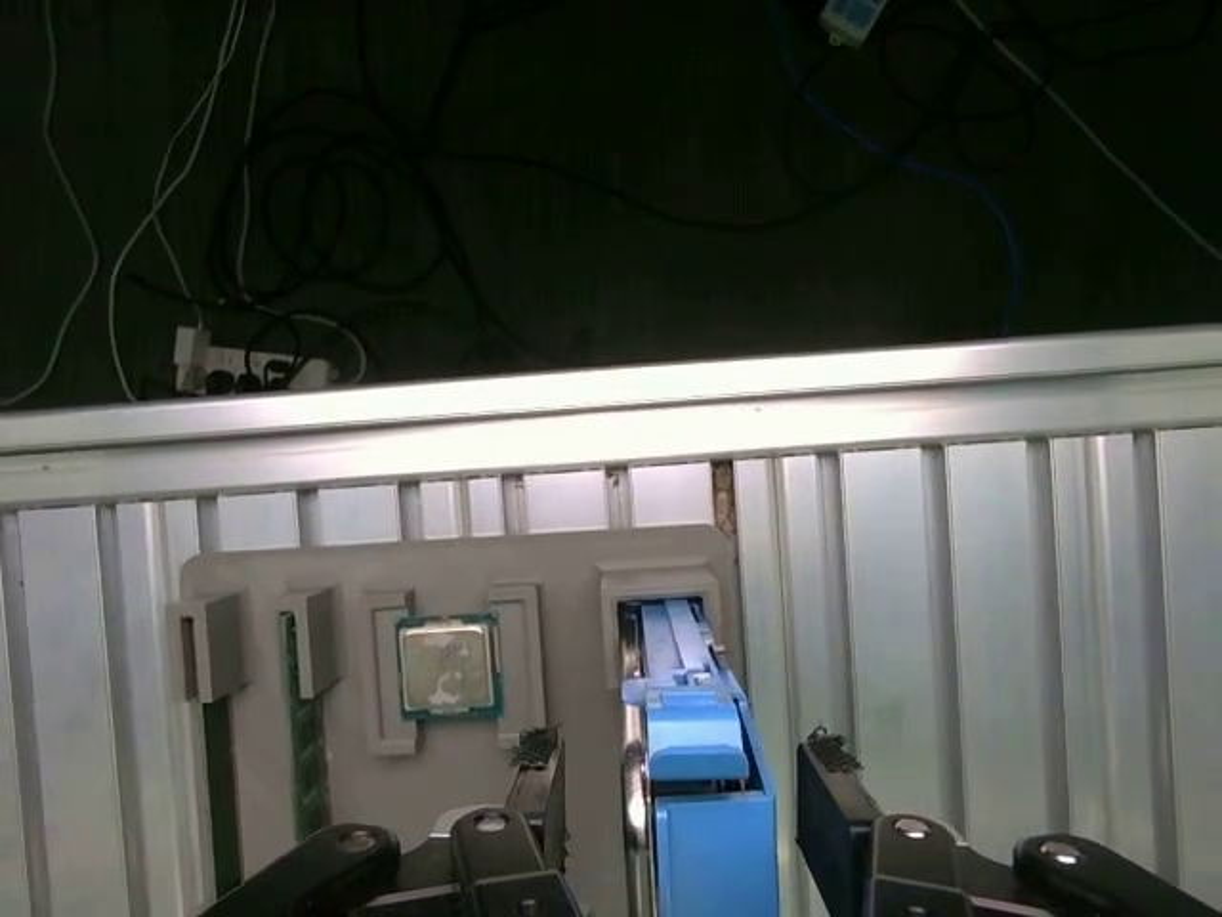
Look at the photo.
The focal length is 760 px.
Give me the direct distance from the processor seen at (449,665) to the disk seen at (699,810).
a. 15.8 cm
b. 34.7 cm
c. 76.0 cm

a. 15.8 cm

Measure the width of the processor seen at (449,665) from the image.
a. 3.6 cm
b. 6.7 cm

a. 3.6 cm

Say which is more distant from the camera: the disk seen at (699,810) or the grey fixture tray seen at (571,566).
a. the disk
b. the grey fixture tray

b. the grey fixture tray

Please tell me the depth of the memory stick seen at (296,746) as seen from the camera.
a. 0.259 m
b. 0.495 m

a. 0.259 m

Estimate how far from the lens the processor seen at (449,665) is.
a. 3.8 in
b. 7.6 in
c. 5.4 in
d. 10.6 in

d. 10.6 in

